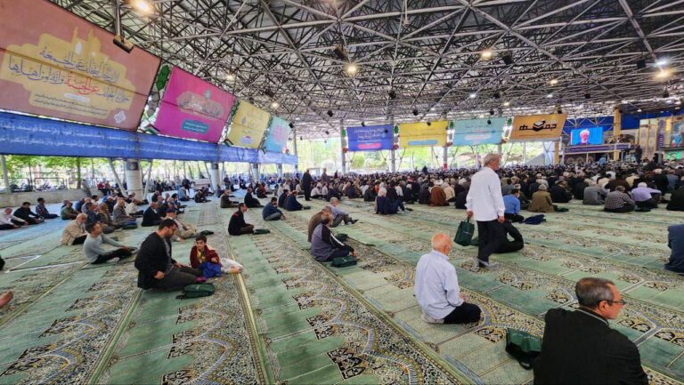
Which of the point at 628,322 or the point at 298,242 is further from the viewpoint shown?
the point at 298,242

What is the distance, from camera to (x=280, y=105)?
74.8ft

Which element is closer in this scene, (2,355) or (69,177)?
(2,355)

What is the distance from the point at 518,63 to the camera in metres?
13.6

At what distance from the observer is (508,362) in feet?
6.85

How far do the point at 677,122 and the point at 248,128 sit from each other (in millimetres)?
30951

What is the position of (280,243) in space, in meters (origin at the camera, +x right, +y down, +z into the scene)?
(-1.25, 1.03, 6.03)

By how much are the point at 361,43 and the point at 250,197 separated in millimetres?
7550

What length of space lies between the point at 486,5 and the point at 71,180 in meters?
23.3

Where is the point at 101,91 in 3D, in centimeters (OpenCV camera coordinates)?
(-692, -291, 856)

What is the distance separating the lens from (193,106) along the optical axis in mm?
11938

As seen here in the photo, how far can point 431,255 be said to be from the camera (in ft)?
8.23

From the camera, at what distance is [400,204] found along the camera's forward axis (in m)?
9.30

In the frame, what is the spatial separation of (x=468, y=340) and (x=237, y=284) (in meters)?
2.76

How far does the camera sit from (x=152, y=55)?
901 cm

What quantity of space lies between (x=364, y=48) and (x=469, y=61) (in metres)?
5.33

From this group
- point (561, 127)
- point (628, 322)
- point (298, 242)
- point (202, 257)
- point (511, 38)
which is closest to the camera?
point (628, 322)

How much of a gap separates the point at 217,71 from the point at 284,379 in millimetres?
16832

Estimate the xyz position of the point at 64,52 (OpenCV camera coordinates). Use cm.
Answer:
(-663, -334, 712)

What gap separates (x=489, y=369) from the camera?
2016 millimetres

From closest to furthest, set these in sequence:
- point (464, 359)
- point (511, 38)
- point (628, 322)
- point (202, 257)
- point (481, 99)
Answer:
1. point (464, 359)
2. point (628, 322)
3. point (202, 257)
4. point (511, 38)
5. point (481, 99)

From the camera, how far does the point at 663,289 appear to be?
3.11 meters

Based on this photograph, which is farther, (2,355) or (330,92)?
(330,92)
